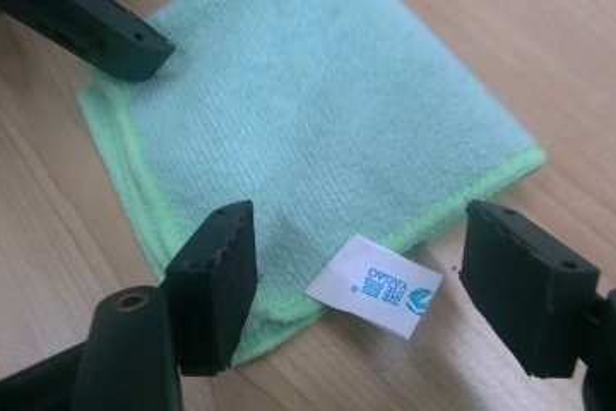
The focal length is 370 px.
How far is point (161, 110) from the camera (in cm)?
14.5
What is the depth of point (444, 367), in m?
0.111
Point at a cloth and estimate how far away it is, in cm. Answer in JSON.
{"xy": [312, 112], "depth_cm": 13.0}
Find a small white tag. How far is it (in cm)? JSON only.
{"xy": [372, 285], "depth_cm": 9.7}
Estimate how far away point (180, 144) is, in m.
0.127
